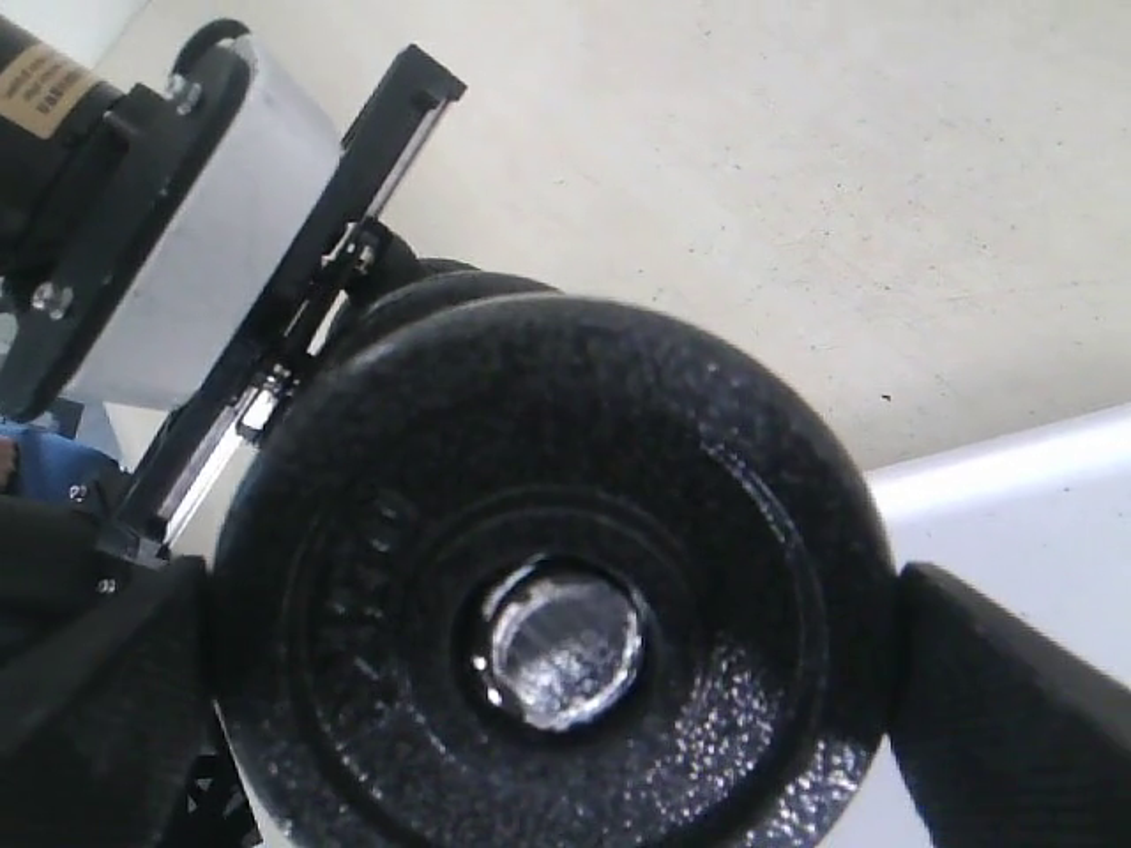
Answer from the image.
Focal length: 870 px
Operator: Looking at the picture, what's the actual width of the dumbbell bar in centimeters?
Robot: Approximately 1.5 centimeters.
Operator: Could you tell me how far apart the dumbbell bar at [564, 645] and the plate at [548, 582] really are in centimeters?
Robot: Approximately 0.6 centimeters.
